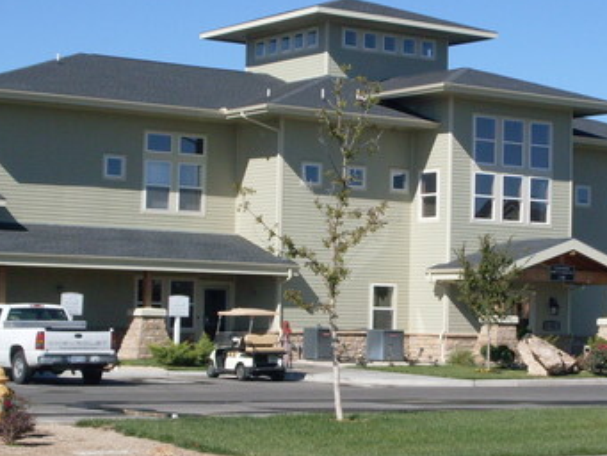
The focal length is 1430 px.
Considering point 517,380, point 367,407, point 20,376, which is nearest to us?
point 367,407

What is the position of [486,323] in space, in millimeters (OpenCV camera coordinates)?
(5335, 2775, 41515)

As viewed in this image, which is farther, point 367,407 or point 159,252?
point 159,252

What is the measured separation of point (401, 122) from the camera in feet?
147

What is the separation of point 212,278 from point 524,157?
1085cm

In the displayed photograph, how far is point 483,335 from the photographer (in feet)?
143

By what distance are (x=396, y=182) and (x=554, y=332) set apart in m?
7.68

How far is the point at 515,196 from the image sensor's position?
46.4m

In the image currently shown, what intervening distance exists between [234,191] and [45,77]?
6.83 metres

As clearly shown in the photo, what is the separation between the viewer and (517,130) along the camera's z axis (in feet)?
153

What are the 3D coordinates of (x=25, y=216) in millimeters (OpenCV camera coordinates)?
(-8108, -337, 42697)

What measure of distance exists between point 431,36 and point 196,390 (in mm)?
23262

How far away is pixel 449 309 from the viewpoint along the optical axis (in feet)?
148

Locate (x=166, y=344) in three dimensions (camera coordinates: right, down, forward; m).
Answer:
(-3.78, 3.23, 40.04)

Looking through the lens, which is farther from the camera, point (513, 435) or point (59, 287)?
point (59, 287)

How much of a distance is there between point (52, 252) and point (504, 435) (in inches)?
897

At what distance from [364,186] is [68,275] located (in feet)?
31.7

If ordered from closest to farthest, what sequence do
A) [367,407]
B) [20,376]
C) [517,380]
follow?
[367,407] → [20,376] → [517,380]

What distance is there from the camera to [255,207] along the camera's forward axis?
1756 inches

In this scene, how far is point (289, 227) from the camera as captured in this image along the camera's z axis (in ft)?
143

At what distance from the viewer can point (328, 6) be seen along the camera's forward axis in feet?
159

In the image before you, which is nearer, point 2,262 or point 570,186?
point 2,262

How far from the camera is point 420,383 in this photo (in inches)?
1418
